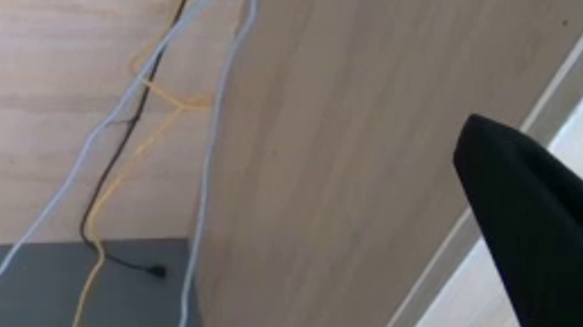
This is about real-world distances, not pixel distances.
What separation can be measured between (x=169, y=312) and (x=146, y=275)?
0.065 m

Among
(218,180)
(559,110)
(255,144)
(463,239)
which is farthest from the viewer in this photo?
(218,180)

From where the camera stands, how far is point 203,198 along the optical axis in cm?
107.5

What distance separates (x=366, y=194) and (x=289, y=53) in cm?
20.3

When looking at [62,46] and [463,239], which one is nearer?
[463,239]

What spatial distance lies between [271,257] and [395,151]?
0.280 metres

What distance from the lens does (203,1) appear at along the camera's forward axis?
86.2 centimetres

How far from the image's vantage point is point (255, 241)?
0.869m

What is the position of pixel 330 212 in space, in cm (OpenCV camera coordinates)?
(3.0, 4.3, 68.3)

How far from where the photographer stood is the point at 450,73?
513 millimetres

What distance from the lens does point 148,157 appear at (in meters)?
1.031

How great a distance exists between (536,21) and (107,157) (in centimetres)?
69.0

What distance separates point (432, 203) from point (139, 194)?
24.54 inches

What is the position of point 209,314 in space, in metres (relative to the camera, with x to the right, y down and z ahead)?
(-0.112, 0.209, 1.058)

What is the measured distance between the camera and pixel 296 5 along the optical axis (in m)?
0.743

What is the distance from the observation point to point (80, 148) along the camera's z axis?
3.255 ft

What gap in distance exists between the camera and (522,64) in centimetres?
44.6

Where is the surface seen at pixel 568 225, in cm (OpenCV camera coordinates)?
(3.5, 0.8, 11.2)

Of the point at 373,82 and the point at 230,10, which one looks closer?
the point at 373,82

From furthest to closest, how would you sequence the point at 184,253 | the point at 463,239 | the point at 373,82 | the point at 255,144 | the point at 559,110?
the point at 184,253 → the point at 255,144 → the point at 373,82 → the point at 463,239 → the point at 559,110

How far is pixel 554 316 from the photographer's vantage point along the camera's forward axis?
11.5 centimetres

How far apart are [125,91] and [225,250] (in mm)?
237

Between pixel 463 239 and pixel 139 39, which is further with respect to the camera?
pixel 139 39
